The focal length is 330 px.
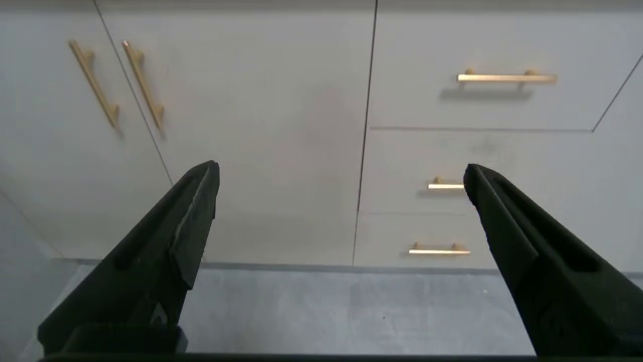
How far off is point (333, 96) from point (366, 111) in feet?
0.200

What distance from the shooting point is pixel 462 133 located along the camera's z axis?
0.563m

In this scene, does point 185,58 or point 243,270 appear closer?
point 185,58

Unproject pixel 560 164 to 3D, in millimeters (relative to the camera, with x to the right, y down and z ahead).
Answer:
(450, -33, 612)

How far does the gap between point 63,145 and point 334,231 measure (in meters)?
0.558

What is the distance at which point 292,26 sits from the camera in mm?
449

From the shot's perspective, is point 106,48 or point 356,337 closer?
point 106,48

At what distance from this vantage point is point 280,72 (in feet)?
1.624

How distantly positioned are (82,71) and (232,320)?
0.669m

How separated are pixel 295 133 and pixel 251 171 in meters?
0.129

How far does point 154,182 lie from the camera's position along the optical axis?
0.677m

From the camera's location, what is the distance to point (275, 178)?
0.648m

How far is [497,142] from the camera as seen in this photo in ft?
1.893

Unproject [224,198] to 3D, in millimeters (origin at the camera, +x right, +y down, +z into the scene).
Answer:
(-202, 35, 697)

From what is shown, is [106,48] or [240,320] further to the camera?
[240,320]

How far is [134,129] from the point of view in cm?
57.6

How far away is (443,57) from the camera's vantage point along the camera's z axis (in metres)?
0.475

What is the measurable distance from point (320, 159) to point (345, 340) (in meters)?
0.501

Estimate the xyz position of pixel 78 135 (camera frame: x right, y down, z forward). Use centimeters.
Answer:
(-43.4, -8.4, 58.7)

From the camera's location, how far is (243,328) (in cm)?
86.1

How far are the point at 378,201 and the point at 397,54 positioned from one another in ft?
0.999
